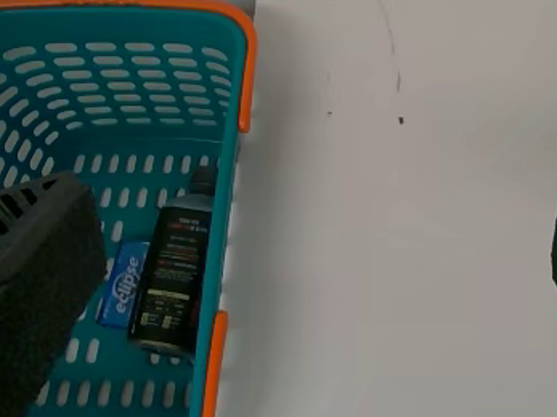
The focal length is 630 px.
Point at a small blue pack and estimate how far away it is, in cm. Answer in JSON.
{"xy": [121, 287], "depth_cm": 55.5}
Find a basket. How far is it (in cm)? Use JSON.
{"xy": [124, 92], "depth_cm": 59.3}
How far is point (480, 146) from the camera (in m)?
0.495
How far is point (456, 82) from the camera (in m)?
0.521
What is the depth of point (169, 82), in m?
0.578
